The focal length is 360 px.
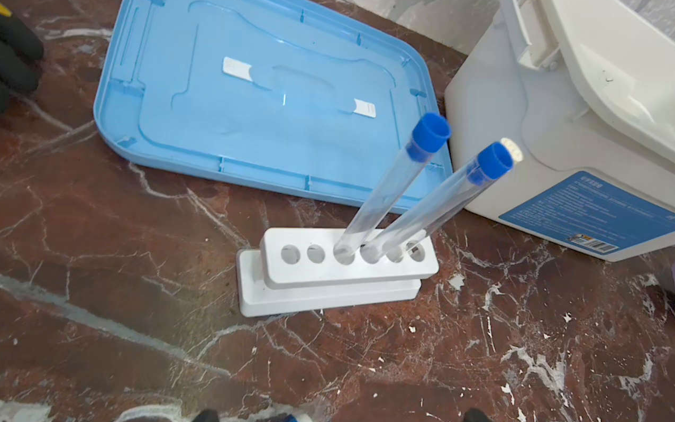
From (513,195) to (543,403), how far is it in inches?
7.49

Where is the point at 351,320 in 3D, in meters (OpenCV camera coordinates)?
(0.012, 0.084, 0.287)

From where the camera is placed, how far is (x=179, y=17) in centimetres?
34.9

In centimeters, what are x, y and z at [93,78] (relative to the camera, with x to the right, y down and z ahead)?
(-19.4, -9.8, 29.0)

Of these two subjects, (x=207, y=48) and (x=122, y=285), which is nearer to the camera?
(x=122, y=285)

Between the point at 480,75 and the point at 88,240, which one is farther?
the point at 480,75

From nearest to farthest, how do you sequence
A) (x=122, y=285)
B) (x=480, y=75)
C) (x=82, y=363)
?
(x=82, y=363), (x=122, y=285), (x=480, y=75)

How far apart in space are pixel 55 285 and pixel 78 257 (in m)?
0.019

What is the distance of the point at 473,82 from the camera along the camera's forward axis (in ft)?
1.373

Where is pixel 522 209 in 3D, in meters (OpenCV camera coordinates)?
(0.200, -0.001, 0.380)

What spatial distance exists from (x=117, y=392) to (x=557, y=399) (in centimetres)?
37.7

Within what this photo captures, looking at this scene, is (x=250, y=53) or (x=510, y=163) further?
(x=250, y=53)

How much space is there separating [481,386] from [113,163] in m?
0.347

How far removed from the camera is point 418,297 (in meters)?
0.325

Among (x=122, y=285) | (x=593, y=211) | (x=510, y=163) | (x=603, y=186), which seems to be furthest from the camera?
(x=593, y=211)

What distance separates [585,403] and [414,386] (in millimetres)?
209

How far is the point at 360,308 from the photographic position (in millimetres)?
295

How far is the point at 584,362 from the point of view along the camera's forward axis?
0.378 meters

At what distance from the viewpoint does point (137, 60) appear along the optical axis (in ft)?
1.009

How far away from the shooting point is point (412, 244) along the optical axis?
0.291 metres

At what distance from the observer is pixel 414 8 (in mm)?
556

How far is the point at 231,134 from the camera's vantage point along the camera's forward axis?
314 mm

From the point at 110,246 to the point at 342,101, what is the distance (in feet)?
0.842
